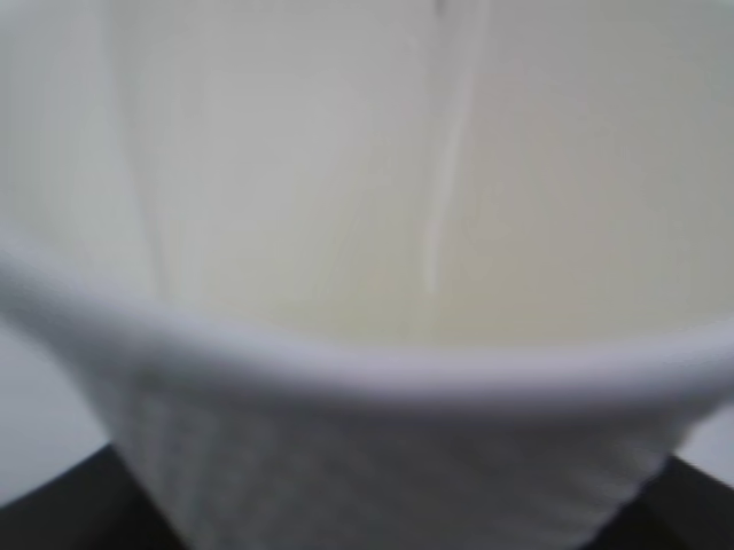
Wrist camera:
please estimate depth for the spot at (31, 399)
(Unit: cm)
22.3 centimetres or so.

